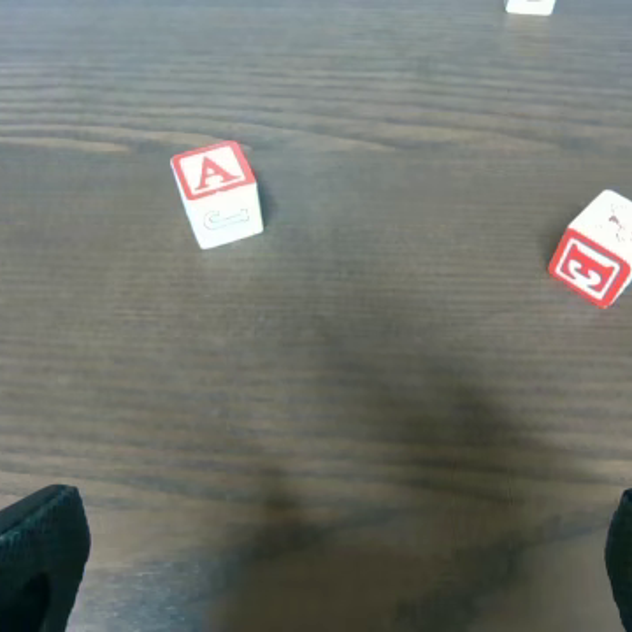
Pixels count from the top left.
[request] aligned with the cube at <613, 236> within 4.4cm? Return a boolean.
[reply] false
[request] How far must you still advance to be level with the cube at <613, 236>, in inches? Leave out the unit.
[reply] 5.6
